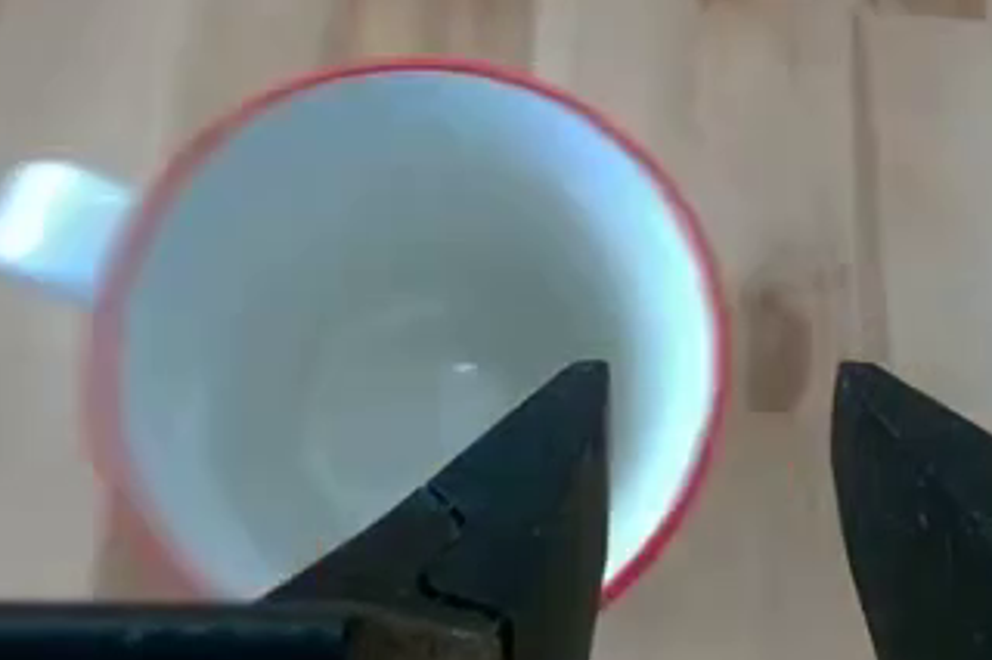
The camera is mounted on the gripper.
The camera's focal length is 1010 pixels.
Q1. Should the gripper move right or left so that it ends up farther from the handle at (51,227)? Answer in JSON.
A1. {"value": "right"}

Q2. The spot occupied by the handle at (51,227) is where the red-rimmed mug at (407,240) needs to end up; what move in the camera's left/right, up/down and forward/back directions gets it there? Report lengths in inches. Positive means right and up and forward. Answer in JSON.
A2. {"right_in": -1.8, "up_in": 0.1, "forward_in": -0.9}

